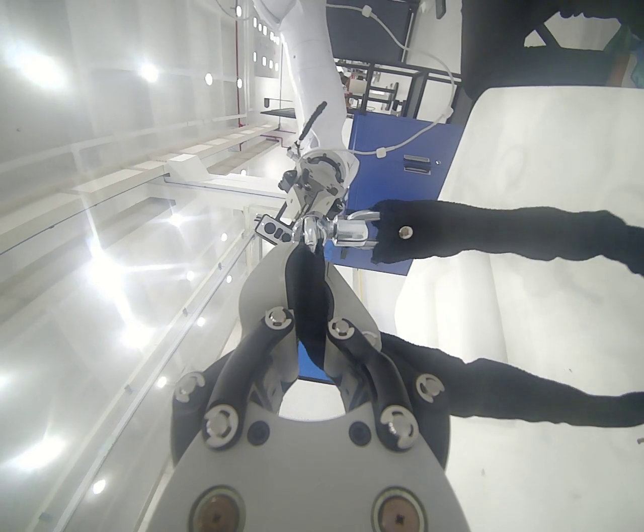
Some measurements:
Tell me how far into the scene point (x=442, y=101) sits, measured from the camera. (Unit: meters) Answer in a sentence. The depth of point (x=442, y=101) is 2.01 metres.
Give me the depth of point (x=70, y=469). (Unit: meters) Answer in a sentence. From the lens, point (x=70, y=469) is about 2.55 metres away.
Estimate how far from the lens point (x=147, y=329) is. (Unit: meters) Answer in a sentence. The camera sees point (x=147, y=329) at a depth of 3.30 metres.
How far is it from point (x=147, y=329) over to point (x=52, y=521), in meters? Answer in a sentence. From point (x=147, y=329) to point (x=52, y=521) it is 2.08 metres.
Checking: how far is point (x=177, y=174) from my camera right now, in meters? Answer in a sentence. In camera coordinates, point (x=177, y=174) has a depth of 3.27 metres.
